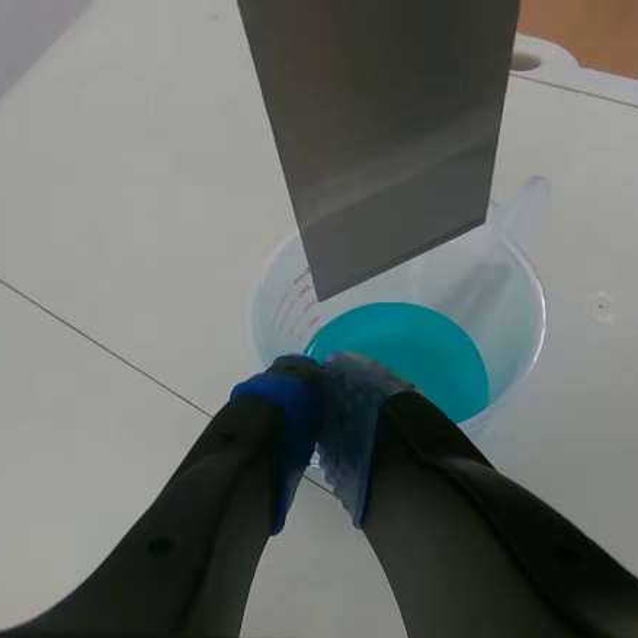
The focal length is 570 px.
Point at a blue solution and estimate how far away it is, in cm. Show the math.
Position in the image: (409, 337)
Edge pixels: (335, 317), (487, 384)
Apparent size = sqrt((487 - 335)^2 + (384 - 317)^2) = 166 px
Physical size ≈ 6.8 cm
Distance from the camera = focal length * physical size / apparent size = 570 * 6.8 / 166 = 23.3 cm
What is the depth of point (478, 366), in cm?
22.5
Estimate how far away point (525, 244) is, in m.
0.270
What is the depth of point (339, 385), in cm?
10.9
